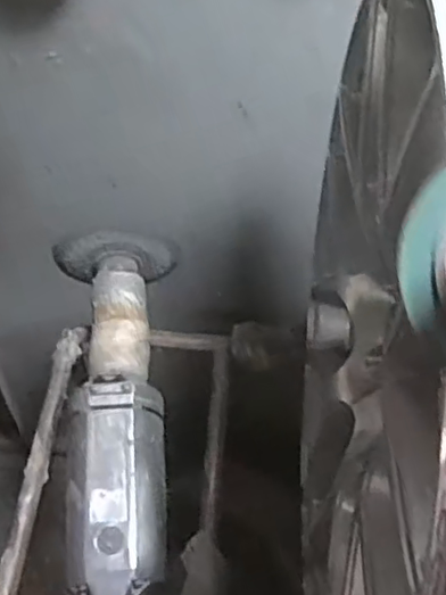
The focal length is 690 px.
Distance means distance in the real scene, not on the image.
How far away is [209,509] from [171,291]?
1.039 ft

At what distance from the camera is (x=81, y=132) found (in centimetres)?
78.2

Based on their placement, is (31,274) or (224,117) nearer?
(224,117)

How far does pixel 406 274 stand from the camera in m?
0.248

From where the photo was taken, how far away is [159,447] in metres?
0.644

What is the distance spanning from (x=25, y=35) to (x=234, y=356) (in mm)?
396

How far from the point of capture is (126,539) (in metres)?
0.576

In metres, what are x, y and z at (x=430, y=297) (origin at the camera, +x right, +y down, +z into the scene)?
(0.074, 0.000, 0.245)

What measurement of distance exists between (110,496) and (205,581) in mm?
111

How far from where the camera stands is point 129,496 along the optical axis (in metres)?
0.594

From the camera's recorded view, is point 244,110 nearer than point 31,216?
Yes

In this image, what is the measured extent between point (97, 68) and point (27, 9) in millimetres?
89

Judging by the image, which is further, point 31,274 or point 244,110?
point 31,274

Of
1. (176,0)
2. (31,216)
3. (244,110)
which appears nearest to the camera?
(176,0)

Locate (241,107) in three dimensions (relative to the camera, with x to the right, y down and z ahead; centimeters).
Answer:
(2.1, -21.2, 76.5)

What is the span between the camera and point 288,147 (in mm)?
787

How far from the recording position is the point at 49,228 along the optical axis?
2.854ft

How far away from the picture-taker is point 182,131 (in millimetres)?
788

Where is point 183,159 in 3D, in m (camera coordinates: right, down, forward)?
(-0.046, -0.162, 0.808)

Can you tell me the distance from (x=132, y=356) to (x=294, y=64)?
34.8 cm

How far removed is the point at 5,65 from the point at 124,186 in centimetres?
18.8

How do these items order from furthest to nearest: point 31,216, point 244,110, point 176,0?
point 31,216 > point 244,110 > point 176,0

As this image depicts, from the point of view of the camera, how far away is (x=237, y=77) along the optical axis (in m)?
0.743
